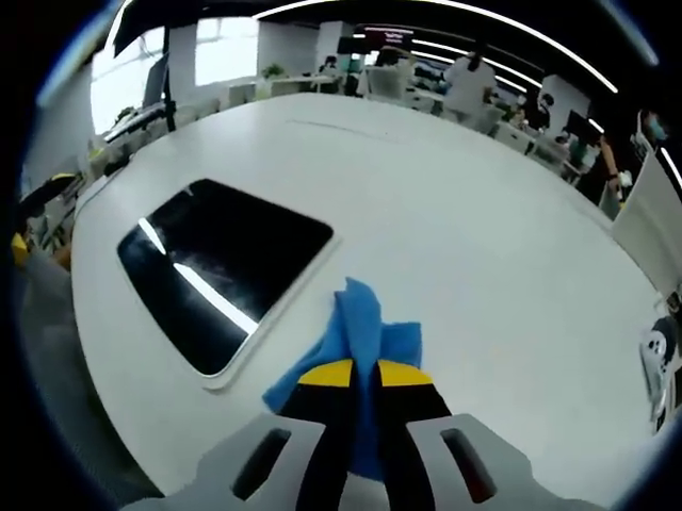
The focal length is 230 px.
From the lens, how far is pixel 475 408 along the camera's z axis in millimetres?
108

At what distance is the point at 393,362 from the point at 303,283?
0.085 meters

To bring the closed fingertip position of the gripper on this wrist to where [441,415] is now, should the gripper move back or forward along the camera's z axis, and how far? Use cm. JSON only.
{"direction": "back", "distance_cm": 6.8}

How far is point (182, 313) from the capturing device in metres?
0.125

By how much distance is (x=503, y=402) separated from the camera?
109mm

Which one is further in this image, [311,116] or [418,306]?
[311,116]

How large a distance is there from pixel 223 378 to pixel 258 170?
26.6 cm

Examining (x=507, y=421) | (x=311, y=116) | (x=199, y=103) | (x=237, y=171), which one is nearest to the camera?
(x=507, y=421)

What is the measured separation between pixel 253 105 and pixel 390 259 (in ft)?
3.025

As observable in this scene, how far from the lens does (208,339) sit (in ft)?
0.383

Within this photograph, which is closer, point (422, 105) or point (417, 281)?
point (417, 281)

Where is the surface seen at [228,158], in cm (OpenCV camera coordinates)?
(-20.7, -17.2, 30.8)

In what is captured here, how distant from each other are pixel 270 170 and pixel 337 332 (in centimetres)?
24.8

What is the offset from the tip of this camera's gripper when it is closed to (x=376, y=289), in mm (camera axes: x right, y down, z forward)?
(7, -35, 39)

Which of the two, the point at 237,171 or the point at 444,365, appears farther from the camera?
the point at 237,171

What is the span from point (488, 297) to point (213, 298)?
0.220 m

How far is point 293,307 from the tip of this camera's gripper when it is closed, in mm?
61

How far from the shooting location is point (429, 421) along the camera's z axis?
0.186 feet

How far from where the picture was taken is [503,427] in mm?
96

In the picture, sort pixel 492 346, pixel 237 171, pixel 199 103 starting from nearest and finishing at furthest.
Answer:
pixel 492 346, pixel 237 171, pixel 199 103

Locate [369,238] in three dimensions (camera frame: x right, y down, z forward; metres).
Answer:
(0.015, -0.020, 0.203)

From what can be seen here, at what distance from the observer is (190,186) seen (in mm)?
234

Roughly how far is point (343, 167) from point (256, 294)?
0.226 m

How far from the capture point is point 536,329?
5.93 inches

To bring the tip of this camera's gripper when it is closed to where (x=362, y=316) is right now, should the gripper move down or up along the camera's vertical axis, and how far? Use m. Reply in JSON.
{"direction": "up", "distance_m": 0.025}

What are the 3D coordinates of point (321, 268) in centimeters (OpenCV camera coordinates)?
(-2.4, 0.6, 17.4)

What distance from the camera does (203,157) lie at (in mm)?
315
